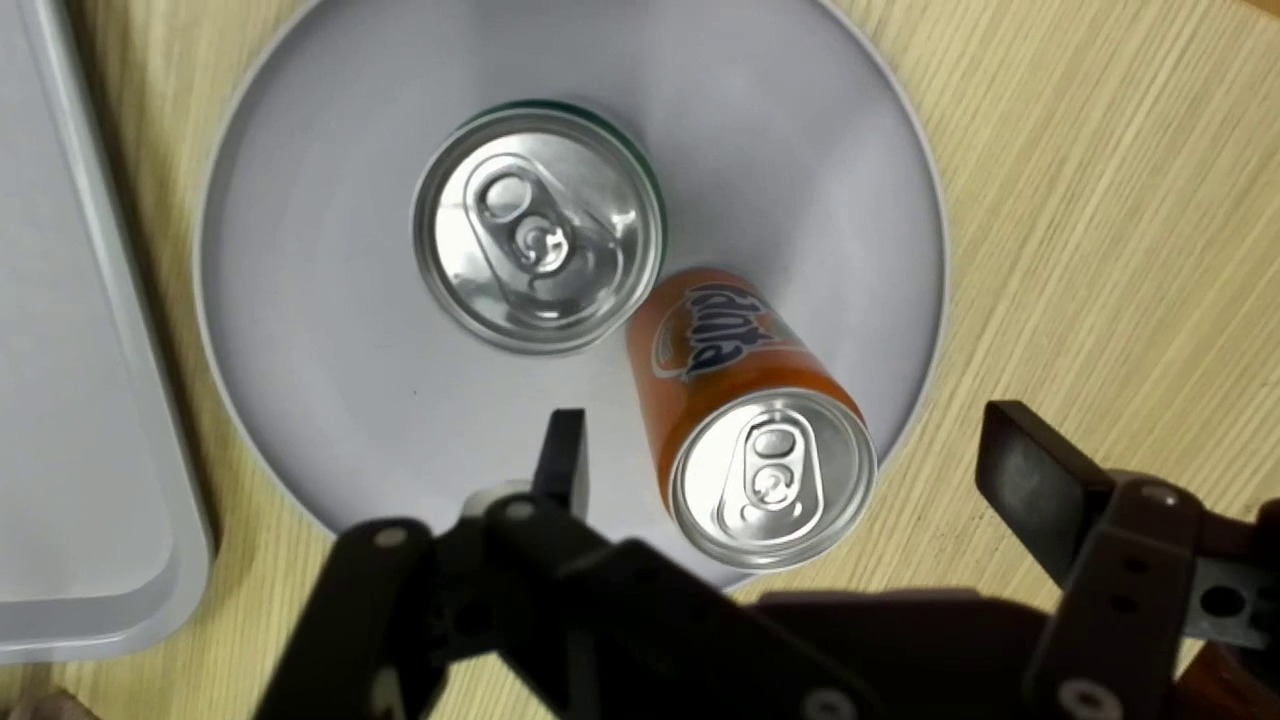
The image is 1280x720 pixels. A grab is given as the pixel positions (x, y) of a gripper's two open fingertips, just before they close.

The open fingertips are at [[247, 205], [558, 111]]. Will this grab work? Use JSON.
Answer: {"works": false, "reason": "finger_hits_object"}

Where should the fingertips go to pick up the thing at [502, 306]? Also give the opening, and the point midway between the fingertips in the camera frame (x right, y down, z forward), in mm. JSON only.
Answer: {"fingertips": [[386, 170], [691, 250]], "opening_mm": 78, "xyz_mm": [-26, -35, 184]}

